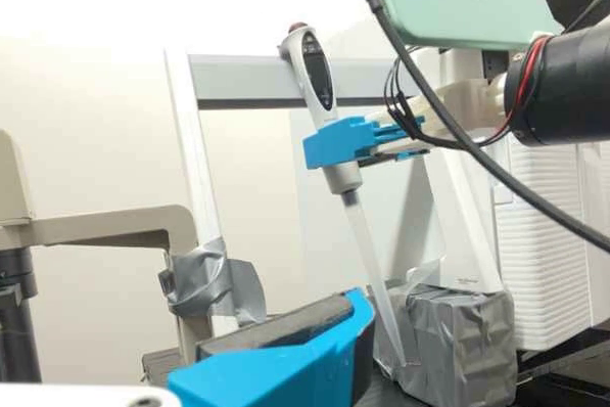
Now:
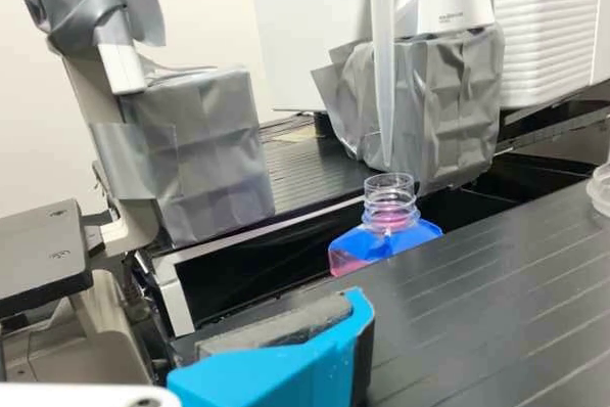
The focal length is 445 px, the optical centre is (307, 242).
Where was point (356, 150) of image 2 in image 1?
[390, 372]
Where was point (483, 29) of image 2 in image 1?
[495, 293]
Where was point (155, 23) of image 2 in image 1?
[256, 304]
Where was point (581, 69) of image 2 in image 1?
[582, 315]
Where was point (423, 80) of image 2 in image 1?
[450, 332]
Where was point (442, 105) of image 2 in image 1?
[468, 351]
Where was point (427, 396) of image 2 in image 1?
out of view
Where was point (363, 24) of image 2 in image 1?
[394, 267]
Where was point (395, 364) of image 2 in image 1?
out of view
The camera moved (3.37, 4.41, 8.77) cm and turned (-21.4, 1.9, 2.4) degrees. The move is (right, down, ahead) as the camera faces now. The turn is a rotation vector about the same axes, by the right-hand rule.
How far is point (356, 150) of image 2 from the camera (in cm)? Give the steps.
In image 1: (390, 372)
Lens distortion: small
With the camera's turn undone = (390, 372) rotated by (21.4, -1.9, -2.4) degrees = (374, 199)
Disparity in y = 199 − 150 = 49 px
Pixels from centre = 199 − 242 = -43 px
Depth = (focal length × move down − pixels from centre × move ahead) ÷ disparity = (445 × 4.41 − (-43) × 8.77) ÷ 49 = (1962.45 − (-377.11)) ÷ 49 = 2339.56 ÷ 49 = 47.7 cm
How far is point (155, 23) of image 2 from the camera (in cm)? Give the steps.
In image 1: (256, 304)
Lens distortion: small
With the camera's turn undone = (256, 304) rotated by (21.4, -1.9, -2.4) degrees = (239, 138)
Disparity in y = 138 − 23 = 115 px
Pixels from centre = 138 − 242 = -104 px
Depth = (focal length × move down − pixels from centre × move ahead) ÷ disparity = (445 × 4.41 − (-104) × 8.77) ÷ 115 = (1962.45 − (-912.08)) ÷ 115 = 2874.53 ÷ 115 = 25.0 cm
